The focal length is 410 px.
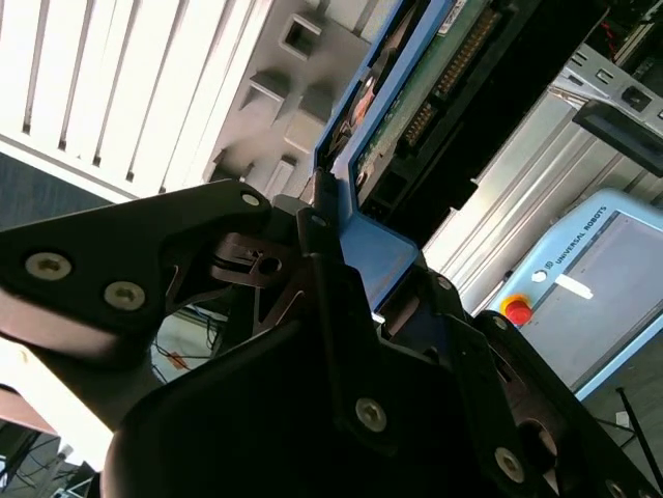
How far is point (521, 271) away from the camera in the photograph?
487mm

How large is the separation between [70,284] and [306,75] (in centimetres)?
39.2

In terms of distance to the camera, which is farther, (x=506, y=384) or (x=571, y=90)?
(x=571, y=90)

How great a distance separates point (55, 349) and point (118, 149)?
0.465 m

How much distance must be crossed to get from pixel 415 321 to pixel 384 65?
0.390ft

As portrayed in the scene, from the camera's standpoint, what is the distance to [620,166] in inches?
17.95

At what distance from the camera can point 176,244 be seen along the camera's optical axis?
3.40 inches

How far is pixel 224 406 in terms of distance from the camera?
0.203ft

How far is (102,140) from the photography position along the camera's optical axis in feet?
1.520

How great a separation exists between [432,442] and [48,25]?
1.683ft

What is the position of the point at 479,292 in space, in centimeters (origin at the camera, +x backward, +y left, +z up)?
(-54.9, -19.9, -6.1)

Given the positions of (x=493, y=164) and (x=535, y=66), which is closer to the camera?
(x=535, y=66)

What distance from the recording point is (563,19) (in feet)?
0.330

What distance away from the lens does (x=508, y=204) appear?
1.588 ft

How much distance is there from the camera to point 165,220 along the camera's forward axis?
8.8 cm

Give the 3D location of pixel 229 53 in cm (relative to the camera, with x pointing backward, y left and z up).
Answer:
(-41.1, 10.2, 19.5)

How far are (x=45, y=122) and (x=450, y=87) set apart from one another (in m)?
0.498

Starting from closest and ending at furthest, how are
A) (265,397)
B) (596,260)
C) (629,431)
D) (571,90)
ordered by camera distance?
(265,397) → (571,90) → (596,260) → (629,431)

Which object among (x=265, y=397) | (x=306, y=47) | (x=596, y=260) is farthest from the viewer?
(x=596, y=260)

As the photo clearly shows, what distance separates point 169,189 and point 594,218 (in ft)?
1.596

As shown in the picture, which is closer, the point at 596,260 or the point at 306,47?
the point at 306,47

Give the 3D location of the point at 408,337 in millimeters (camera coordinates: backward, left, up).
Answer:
(-118, -22, -26)

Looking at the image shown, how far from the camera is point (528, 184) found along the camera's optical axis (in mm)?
470
